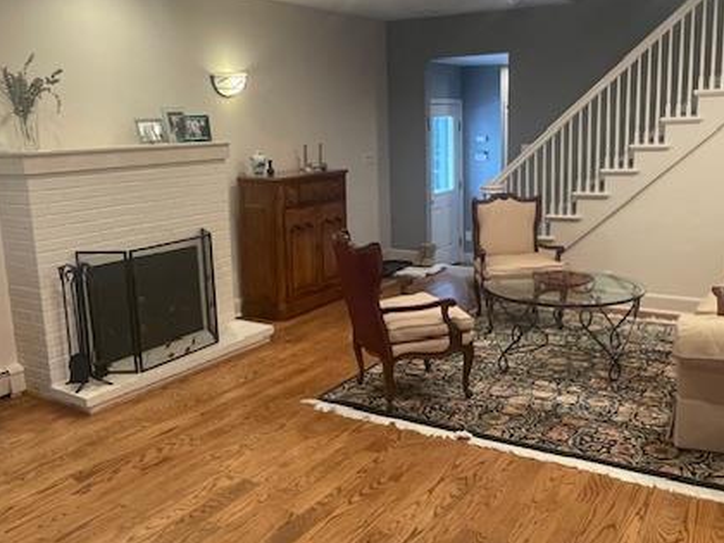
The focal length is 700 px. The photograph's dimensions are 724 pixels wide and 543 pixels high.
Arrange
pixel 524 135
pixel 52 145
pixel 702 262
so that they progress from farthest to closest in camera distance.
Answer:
pixel 524 135
pixel 702 262
pixel 52 145

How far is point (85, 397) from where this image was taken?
13.7 feet

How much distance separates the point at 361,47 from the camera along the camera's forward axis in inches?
295

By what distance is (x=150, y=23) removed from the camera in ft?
16.9

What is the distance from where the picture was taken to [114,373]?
4523 millimetres

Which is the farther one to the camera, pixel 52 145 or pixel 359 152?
pixel 359 152

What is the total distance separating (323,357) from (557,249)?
2.19m

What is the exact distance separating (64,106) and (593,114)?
4429mm

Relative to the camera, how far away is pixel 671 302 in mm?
5749

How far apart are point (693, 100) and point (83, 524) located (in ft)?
17.9

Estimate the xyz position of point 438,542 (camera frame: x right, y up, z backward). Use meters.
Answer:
(0.30, -1.07, -2.77)

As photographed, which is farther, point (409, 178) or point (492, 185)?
point (409, 178)

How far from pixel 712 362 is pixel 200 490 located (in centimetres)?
240

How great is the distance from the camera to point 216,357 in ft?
16.3

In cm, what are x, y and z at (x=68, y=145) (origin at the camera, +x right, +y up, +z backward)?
(-196, 84, -468)

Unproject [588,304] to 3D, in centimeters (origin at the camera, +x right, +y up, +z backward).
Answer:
(134, -19, -412)

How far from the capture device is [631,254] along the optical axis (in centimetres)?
589

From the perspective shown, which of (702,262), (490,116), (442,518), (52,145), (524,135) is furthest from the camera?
(490,116)

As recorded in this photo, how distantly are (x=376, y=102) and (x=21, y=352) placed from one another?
4.75 m

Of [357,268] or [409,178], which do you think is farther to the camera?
[409,178]

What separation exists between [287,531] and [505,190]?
4.48 meters

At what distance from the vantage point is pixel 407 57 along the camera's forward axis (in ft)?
25.6

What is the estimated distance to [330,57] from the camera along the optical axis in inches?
276
